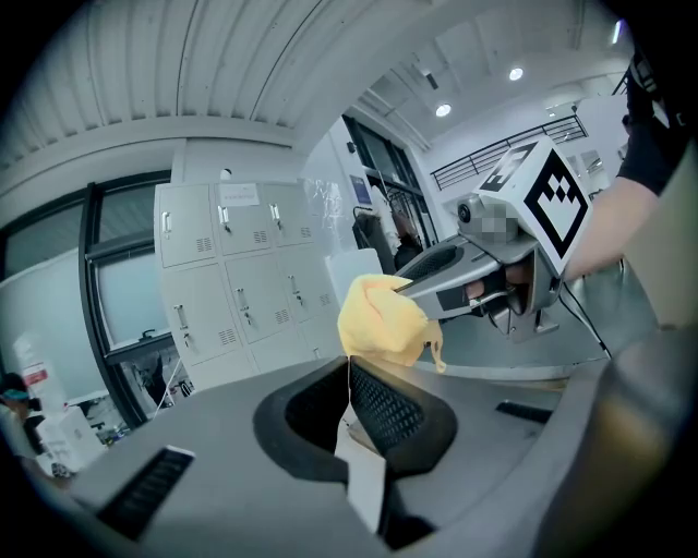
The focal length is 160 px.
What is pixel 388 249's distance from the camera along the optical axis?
1636mm

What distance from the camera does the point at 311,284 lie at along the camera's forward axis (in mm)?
1007

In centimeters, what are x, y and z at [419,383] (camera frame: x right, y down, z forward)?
(3.3, 5.0, 6.5)

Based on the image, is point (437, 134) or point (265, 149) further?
point (437, 134)

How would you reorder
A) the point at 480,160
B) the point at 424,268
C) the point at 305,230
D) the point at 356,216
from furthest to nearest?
the point at 480,160, the point at 356,216, the point at 305,230, the point at 424,268

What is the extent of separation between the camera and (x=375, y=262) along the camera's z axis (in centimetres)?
136.9

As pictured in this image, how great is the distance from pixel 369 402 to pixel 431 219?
5.949 metres

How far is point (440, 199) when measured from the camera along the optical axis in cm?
520.4

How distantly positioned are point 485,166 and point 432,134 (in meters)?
2.152

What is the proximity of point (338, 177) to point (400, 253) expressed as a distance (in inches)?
52.95

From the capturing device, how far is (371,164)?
3.168 m

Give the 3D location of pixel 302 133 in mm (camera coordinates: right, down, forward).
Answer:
(-489, -1543, 1414)

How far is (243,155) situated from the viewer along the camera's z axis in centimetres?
122.9

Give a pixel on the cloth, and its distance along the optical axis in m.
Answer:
[382,319], 0.111 m

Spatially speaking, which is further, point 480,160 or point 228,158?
point 480,160

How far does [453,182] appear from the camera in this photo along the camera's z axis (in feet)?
16.184

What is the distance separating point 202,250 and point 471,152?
729.2cm

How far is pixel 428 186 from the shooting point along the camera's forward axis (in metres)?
4.749
